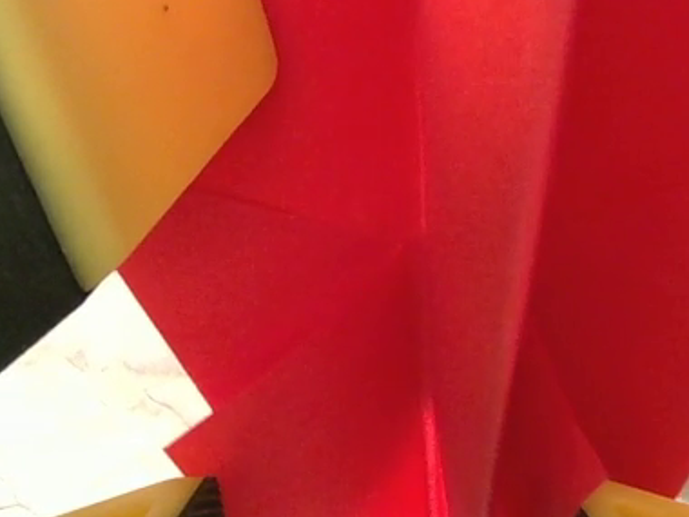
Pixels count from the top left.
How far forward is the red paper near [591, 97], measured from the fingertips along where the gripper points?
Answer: 0.016 m
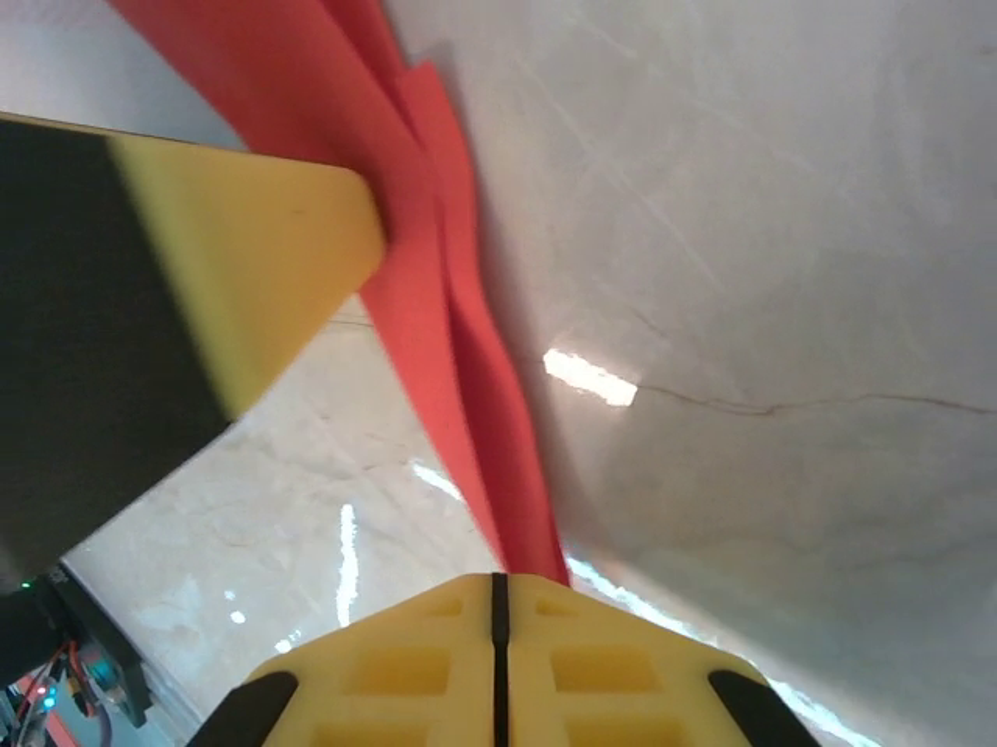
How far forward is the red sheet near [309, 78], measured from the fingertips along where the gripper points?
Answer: 0.042 m
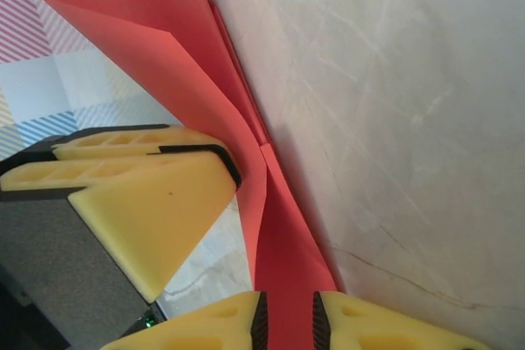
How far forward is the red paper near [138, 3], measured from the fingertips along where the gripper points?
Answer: 0.056 m
